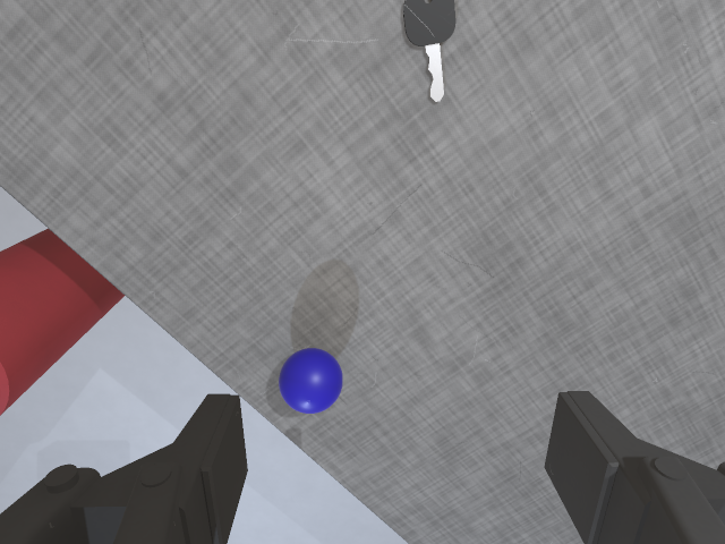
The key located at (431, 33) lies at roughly 22.1 cm from the camera.
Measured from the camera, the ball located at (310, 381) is 25.8 cm away.
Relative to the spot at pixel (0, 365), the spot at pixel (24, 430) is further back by 93.8 cm.
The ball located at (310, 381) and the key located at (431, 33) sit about 19.6 cm from each other.
